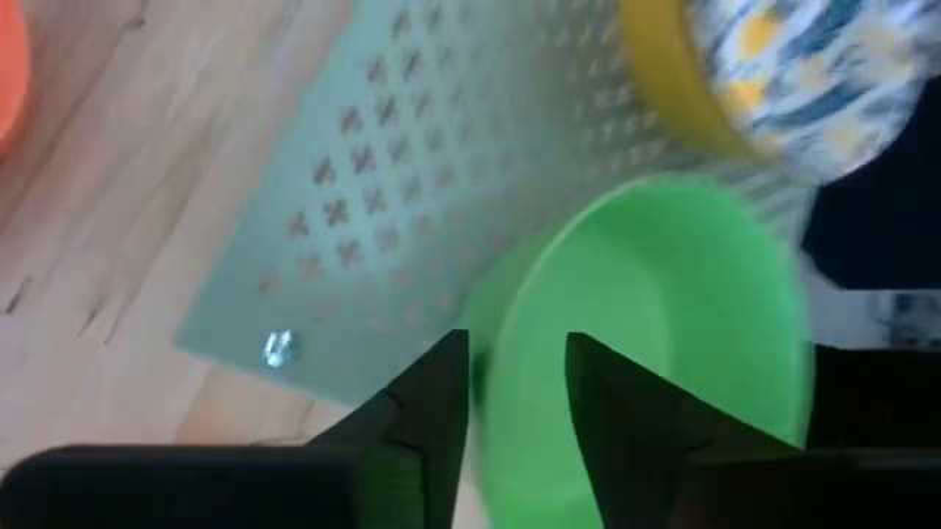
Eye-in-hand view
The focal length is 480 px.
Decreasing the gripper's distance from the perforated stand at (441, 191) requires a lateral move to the left.
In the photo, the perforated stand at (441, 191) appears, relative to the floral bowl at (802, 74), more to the left.
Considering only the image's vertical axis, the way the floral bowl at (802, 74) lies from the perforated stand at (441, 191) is up.
